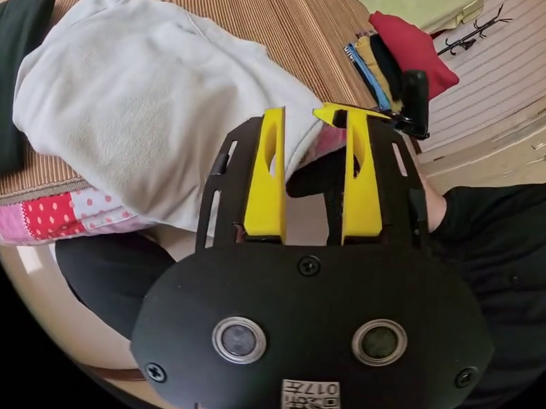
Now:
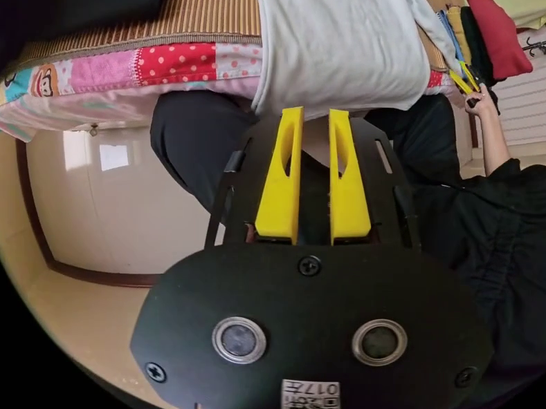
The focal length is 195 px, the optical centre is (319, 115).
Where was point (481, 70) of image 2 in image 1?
[401, 97]
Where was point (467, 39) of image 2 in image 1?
[381, 69]
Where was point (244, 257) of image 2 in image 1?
on the gripper
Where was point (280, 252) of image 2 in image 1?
on the gripper
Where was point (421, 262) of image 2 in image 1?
on the gripper
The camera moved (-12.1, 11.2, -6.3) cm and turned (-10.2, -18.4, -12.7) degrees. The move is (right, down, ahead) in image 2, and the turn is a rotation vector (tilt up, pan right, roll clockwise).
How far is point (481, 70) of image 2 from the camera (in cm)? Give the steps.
In image 1: (401, 97)
Lens distortion: too large to triangulate
Estimated depth ≈ 75.5 cm
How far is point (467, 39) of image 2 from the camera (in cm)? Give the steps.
In image 1: (381, 69)
Lens distortion: too large to triangulate
Estimated depth ≈ 75.2 cm
